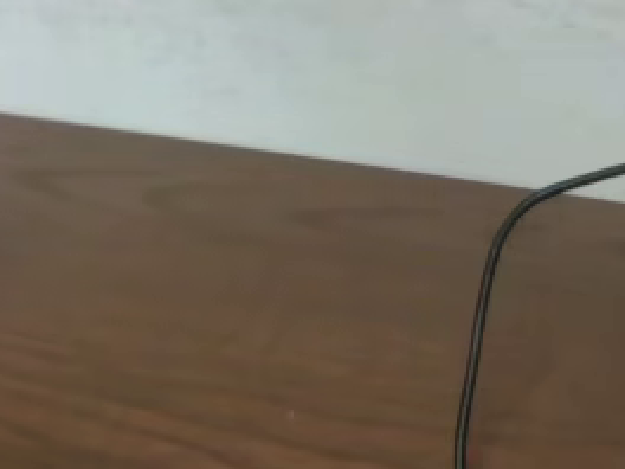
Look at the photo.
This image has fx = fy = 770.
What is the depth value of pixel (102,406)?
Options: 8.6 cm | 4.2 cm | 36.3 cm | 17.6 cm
36.3 cm

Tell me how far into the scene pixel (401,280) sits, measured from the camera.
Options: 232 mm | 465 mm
465 mm

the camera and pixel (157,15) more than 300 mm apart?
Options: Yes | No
Yes

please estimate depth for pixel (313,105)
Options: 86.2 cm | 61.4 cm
61.4 cm

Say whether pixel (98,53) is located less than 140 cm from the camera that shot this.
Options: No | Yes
Yes

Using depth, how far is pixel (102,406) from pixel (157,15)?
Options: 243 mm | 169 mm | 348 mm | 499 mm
348 mm

